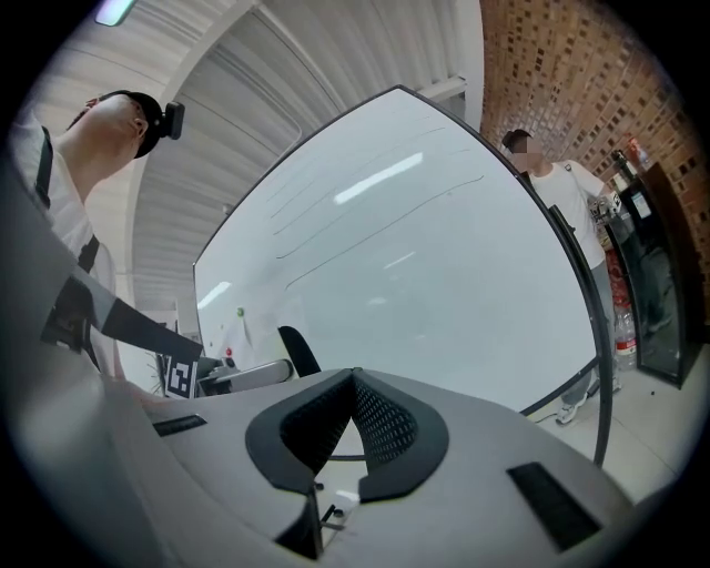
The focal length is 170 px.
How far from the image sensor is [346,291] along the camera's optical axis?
380 millimetres

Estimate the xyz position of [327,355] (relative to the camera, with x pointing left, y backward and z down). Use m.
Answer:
(0.060, -0.371, 0.173)

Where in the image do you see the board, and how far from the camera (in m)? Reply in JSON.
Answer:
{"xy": [423, 254], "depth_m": 0.324}

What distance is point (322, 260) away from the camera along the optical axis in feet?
1.398

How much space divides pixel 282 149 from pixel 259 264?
71.99 inches

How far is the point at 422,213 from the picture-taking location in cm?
33.9

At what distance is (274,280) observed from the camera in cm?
49.2

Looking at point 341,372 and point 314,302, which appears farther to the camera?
point 314,302

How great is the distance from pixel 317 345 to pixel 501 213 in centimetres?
51.3

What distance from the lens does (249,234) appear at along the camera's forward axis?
0.614 m

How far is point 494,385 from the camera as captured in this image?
0.219 metres

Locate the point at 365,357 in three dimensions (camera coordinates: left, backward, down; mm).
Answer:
(-26, -334, 161)

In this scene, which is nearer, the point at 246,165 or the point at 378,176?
the point at 378,176

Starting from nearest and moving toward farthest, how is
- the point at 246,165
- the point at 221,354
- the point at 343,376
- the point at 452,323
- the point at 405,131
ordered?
1. the point at 343,376
2. the point at 452,323
3. the point at 405,131
4. the point at 221,354
5. the point at 246,165

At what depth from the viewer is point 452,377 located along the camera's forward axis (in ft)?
0.843

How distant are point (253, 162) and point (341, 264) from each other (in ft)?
6.752

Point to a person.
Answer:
(560,201)

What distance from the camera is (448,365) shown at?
0.264 m

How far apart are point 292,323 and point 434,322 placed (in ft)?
1.149
